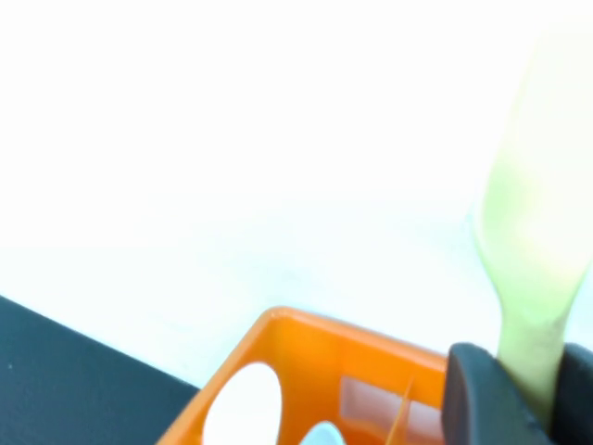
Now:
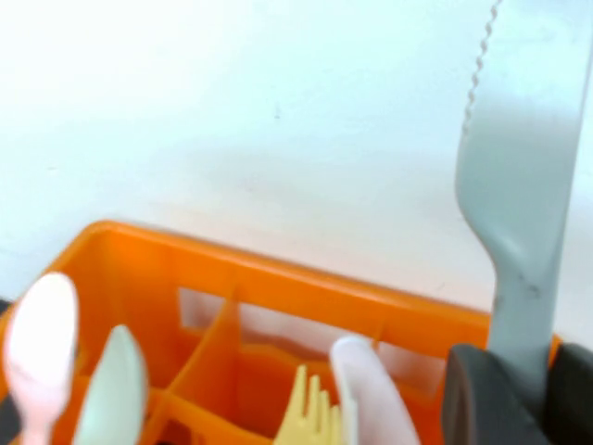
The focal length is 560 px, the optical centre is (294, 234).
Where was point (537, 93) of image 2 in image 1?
out of view
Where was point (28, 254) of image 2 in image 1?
[179, 325]
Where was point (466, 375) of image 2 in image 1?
on the gripper
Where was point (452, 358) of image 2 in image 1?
on the gripper
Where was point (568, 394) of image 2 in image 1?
on the gripper
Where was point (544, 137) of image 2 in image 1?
out of view
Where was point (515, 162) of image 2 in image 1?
out of view
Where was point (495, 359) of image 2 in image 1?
on the gripper
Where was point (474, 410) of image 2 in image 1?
on the gripper
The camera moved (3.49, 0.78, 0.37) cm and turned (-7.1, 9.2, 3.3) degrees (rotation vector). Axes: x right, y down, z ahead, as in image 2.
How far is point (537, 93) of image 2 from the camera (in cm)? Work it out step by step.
In image 1: out of view, so can't triangulate
Depth ≈ 10.4 cm
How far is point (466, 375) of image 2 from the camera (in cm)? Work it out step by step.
In image 1: it moves with the camera, so can't triangulate
Depth ≈ 10.0 cm
